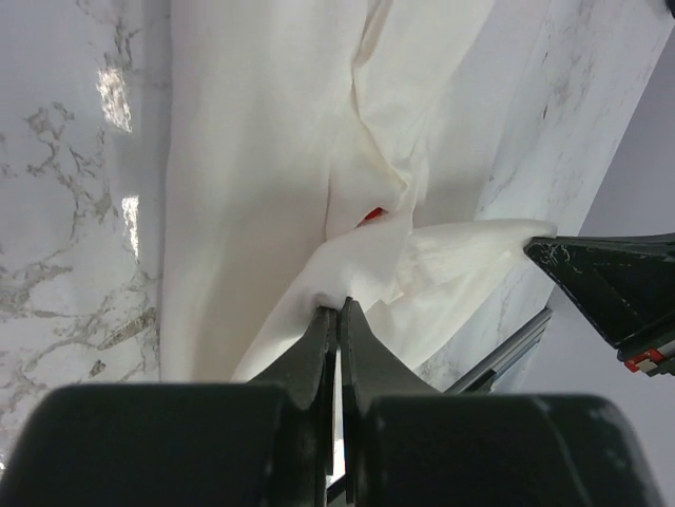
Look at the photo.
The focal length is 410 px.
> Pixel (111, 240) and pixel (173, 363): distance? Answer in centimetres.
6.9 centimetres.
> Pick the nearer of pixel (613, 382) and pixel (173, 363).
Pixel (173, 363).
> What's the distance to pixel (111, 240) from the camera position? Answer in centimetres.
15.4 centimetres.
